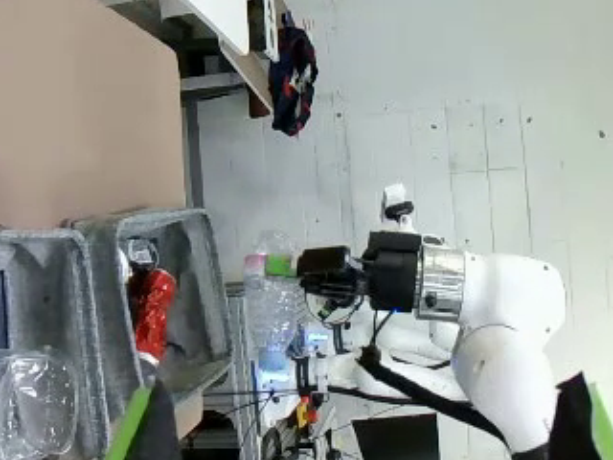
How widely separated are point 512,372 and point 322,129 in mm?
3039

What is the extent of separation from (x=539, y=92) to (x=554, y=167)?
0.40 meters

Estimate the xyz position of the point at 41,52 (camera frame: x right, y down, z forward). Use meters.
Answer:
(-0.280, -0.185, 0.679)

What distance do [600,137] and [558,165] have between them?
27.8 cm

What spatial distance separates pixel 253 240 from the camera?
3750 millimetres

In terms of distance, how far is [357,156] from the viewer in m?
3.64

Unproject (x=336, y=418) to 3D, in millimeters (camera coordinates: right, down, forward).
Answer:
(125, 811, 2911)

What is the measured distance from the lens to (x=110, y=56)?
33.25 inches

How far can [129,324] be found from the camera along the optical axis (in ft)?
2.25

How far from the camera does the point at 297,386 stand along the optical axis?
209.2 cm

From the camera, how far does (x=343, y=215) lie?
3652 mm

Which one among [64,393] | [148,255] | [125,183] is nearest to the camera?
[64,393]

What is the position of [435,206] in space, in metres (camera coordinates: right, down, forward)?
(0.669, -0.123, 3.550)

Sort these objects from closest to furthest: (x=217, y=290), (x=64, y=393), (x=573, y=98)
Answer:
(x=64, y=393) → (x=217, y=290) → (x=573, y=98)

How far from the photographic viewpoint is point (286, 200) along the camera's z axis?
12.191ft

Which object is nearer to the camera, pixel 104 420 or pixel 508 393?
pixel 104 420

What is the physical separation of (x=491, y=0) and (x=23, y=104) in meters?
3.30

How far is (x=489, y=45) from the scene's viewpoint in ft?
11.45

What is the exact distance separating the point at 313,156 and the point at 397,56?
69.8 cm

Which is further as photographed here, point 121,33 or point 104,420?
point 121,33

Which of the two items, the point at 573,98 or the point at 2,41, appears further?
the point at 573,98

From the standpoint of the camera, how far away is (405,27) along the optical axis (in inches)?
140.80

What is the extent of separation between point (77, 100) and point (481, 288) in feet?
1.67
